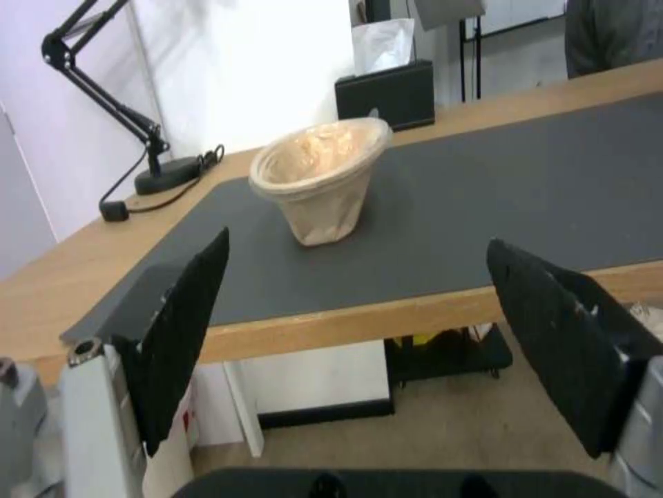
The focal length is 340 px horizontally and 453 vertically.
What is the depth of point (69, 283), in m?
0.419
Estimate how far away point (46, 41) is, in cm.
66.5
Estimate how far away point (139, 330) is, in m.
0.079
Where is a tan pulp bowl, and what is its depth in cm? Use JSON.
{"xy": [322, 176], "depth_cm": 28.5}
